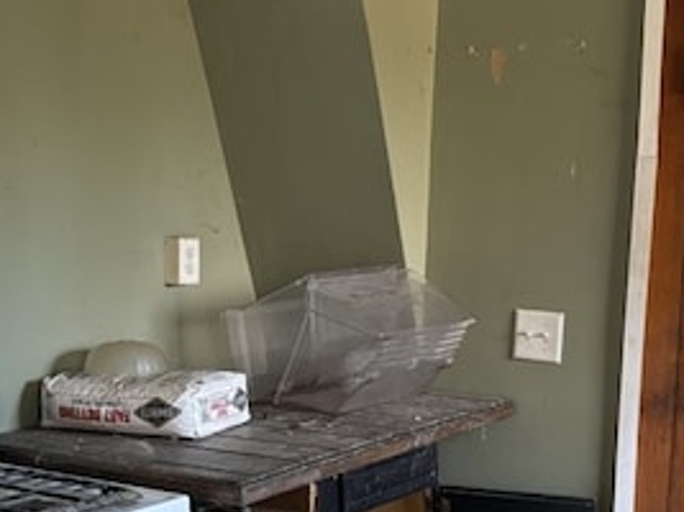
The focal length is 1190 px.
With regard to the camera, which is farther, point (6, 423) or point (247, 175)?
point (247, 175)

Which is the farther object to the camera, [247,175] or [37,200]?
[247,175]

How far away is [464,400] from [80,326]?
92 centimetres

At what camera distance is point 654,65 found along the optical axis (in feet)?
8.57

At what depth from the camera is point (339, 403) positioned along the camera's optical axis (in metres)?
2.65

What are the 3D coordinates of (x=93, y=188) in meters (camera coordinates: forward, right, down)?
(2.63, -0.55, -0.15)

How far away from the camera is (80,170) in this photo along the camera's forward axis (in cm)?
260

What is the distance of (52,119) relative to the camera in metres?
2.53

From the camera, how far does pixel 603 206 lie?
2.70 metres

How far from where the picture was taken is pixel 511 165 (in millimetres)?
2833

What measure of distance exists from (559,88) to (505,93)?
0.44 feet

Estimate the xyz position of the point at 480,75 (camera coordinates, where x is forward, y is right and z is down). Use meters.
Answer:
(2.87, 0.32, -0.42)

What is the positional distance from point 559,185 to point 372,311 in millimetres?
511

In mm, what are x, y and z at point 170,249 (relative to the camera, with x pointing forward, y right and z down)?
(2815, -409, -14)

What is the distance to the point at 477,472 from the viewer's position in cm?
289

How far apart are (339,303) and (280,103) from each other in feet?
1.67

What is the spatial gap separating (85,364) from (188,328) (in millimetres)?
358

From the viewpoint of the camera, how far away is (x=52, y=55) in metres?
2.52

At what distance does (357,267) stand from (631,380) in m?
0.70

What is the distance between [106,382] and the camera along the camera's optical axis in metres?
2.43
